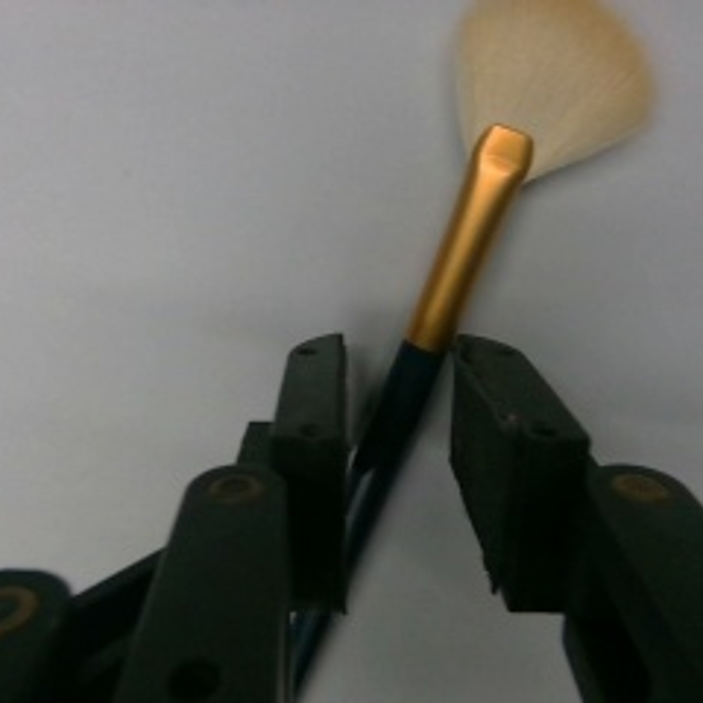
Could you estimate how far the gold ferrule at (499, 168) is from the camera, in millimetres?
Approx. 95mm
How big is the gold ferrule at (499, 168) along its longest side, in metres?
Approx. 0.035m
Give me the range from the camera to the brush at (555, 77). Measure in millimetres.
Approx. 93mm
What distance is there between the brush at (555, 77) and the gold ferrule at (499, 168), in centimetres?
Approx. 1.5cm
